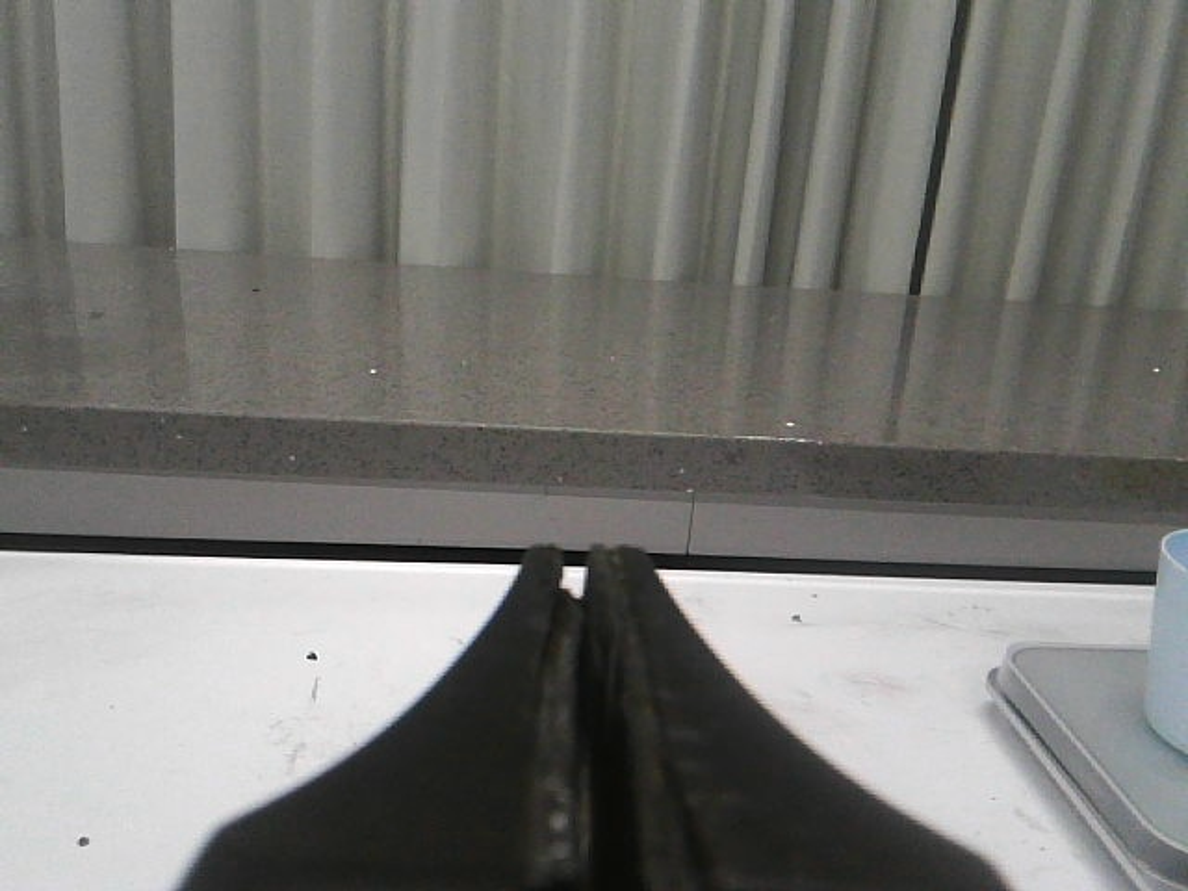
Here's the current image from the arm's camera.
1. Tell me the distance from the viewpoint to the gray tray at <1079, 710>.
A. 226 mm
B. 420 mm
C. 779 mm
B.
